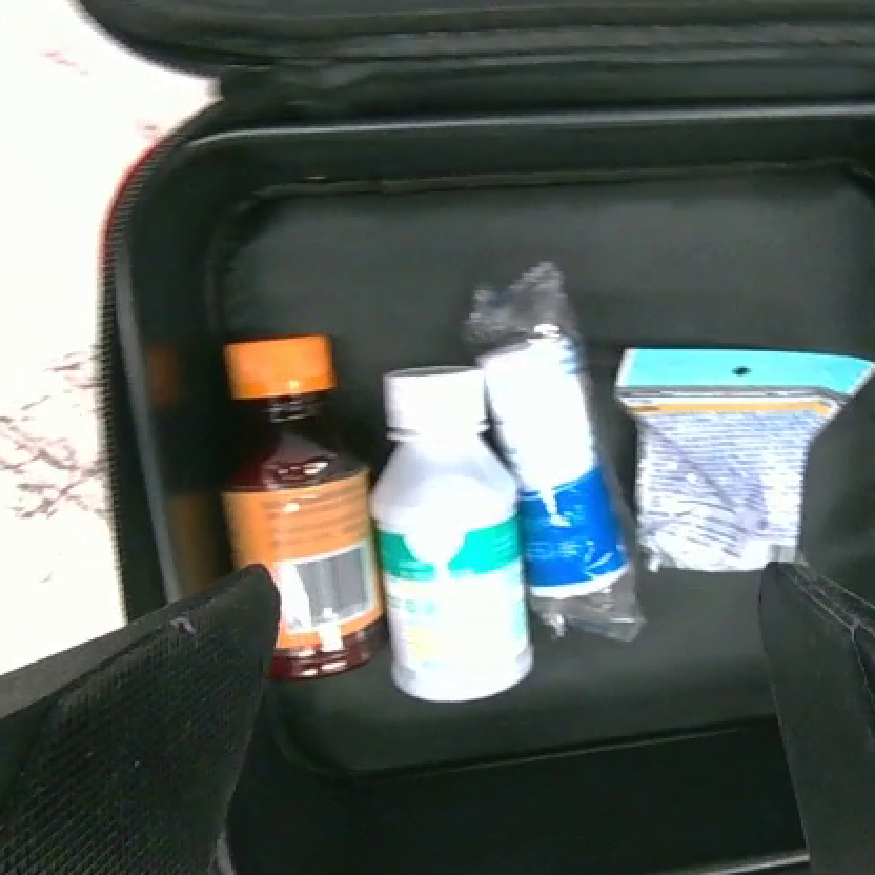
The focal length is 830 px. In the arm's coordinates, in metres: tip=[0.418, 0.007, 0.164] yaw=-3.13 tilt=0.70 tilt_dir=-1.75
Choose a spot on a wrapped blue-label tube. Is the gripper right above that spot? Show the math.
Wrapped blue-label tube: at (556, 480)
Going straight down, the gripper lands at: (478, 481)
Offset right in the picture ≈ 0.025 m
Offset up in the picture ≈ -0.001 m
Picture right, in the arm's axes = (cos(yaw), sin(yaw)) = (cos(-3.13), sin(-3.13)) = (-1.000, -0.012)
Picture up, in the arm's axes = (-sin(yaw), cos(yaw)) = (0.012, -1.000)
Move = offset right × picture right + offset up × picture up = 0.025 × (-1.000, -0.012) + (-0.001) × (0.012, -1.000) = (-0.025, 0.001) m
Goal = tip + move = (0.418, 0.007) + (-0.025, 0.001) = (0.393, 0.008) m
Length of the move = √((-0.025)² + 0.001²) = 0.025 m
Lined up (within 0.02 m)? 0.025 ≥ 0.02, so no
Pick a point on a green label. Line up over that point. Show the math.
Green label: at (449, 543)
Going straight down, the gripper lands at: (478, 481)
Offset right in the picture ≈ -0.009 m
Offset up in the picture ≈ -0.017 m
Picture right, in the arm's axes = (cos(yaw), sin(yaw)) = (cos(-3.13), sin(-3.13)) = (-1.000, -0.012)
Picture up, in the arm's axes = (-sin(yaw), cos(yaw)) = (0.012, -1.000)
Move = offset right × picture right + offset up × picture up = -0.009 × (-1.000, -0.012) + (-0.017) × (0.012, -1.000) = (0.009, 0.017) m
Goal = tip + move = (0.418, 0.007) + (0.009, 0.017) = (0.427, 0.024) m
Length of the move = √(0.009² + 0.017²) = 0.019 m
Lined up before moving (within 0.02 m)? 0.019 < 0.02, so yes
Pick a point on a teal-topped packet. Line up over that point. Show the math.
Teal-topped packet: at (741, 459)
Going straight down, the gripper lands at: (478, 481)
Offset right in the picture ≈ 0.085 m
Offset up in the picture ≈ 0.004 m
Picture right, in the arm's axes = (cos(yaw), sin(yaw)) = (cos(-3.13), sin(-3.13)) = (-1.000, -0.012)
Picture up, in the arm's axes = (-sin(yaw), cos(yaw)) = (0.012, -1.000)
Move = offset right × picture right + offset up × picture up = 0.085 × (-1.000, -0.012) + 0.004 × (0.012, -1.000) = (-0.085, -0.005) m
Goal = tip + move = (0.418, 0.007) + (-0.085, -0.005) = (0.333, 0.002) m
Length of the move = √((-0.085)² + (-0.005)²) = 0.085 m
Lined up before moving (within 0.02 m)? 0.085 ≥ 0.02, so no
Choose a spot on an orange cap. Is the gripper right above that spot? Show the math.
Orange cap: at (280, 367)
Going straight down, the gripper lands at: (478, 481)
Offset right in the picture ≈ -0.056 m
Offset up in the picture ≈ 0.035 m
Picture right, in the arm's axes = (cos(yaw), sin(yaw)) = (cos(-3.13), sin(-3.13)) = (-1.000, -0.012)
Picture up, in the arm's axes = (-sin(yaw), cos(yaw)) = (0.012, -1.000)
Move = offset right × picture right + offset up × picture up = -0.056 × (-1.000, -0.012) + 0.035 × (0.012, -1.000) = (0.056, -0.034) m
Goal = tip + move = (0.418, 0.007) + (0.056, -0.034) = (0.474, -0.027) m
Length of the move = √(0.056² + (-0.034)²) = 0.066 m
Lined up (within 0.02 m)? 0.066 ≥ 0.02, so no
